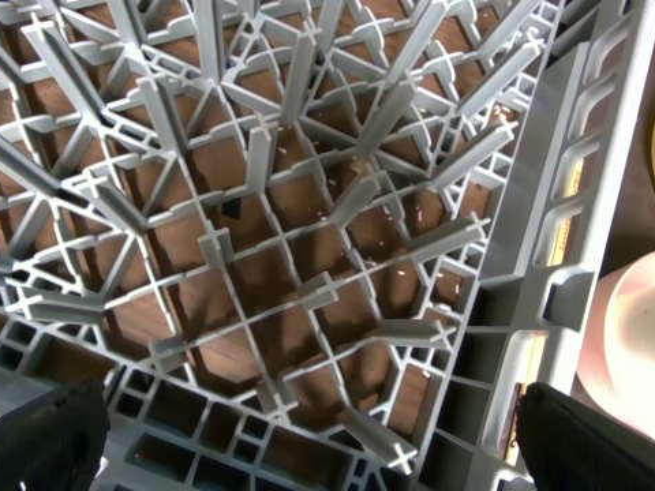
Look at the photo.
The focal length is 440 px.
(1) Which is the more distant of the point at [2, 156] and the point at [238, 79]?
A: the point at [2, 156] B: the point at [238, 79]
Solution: B
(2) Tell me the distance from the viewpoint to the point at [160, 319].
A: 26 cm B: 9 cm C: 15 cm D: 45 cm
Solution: A
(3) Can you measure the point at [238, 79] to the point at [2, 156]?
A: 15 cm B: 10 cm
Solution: A
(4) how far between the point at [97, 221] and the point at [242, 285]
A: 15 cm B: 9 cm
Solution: B
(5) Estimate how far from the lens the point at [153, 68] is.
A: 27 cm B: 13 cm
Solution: A
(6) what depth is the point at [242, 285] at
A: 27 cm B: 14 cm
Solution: A
